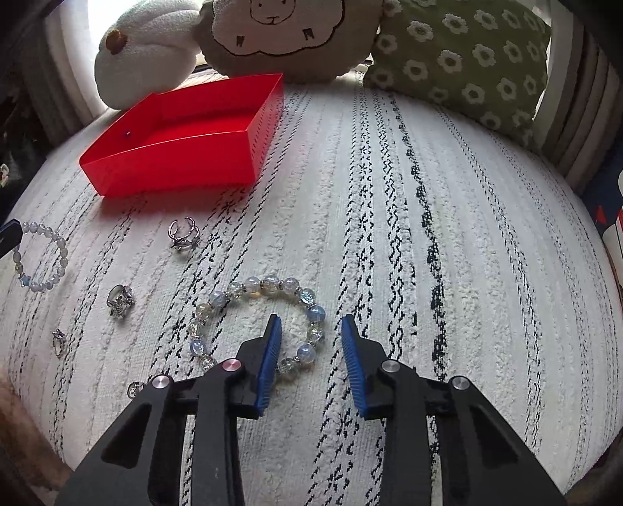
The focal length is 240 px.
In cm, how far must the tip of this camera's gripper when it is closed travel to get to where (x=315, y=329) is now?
0.6

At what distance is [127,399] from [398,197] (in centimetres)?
24.8

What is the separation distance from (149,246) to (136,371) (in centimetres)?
9.6

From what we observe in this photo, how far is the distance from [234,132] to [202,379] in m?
0.149

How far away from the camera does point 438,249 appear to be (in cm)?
15.8

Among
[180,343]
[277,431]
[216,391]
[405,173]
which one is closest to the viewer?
[216,391]

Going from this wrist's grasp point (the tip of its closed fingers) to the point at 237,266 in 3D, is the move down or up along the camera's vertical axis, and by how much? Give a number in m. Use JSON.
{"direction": "up", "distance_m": 0.032}

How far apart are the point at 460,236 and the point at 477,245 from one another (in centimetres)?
1.8

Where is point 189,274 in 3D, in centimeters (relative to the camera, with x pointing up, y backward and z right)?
(-1.0, -14.5, -8.0)

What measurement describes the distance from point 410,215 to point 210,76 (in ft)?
1.970

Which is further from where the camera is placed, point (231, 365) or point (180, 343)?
point (180, 343)

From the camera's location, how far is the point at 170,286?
0.461ft

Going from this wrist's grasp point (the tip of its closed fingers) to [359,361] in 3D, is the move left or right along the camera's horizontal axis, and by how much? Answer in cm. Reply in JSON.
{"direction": "right", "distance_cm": 1.8}

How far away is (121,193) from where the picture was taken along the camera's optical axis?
0.188m

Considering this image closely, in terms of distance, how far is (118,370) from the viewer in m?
0.106

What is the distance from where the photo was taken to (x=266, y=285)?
137mm

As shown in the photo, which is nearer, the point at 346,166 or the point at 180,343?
the point at 180,343

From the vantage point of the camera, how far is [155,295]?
136 millimetres

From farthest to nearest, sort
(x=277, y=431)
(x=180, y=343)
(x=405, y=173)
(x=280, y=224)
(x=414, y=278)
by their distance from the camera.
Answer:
1. (x=405, y=173)
2. (x=280, y=224)
3. (x=414, y=278)
4. (x=180, y=343)
5. (x=277, y=431)

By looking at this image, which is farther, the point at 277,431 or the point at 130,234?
the point at 130,234

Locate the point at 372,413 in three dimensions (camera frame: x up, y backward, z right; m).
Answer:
(-0.050, -0.064, 0.020)

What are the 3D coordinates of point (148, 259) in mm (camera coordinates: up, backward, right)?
(0, -152, -121)

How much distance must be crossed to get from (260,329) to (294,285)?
32 millimetres

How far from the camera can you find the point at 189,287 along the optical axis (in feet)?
0.461

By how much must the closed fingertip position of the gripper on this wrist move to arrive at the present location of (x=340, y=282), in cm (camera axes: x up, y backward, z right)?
(2.2, -1.5, 1.8)

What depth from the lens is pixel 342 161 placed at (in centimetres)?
20.9

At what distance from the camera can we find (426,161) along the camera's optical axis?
21.8 centimetres
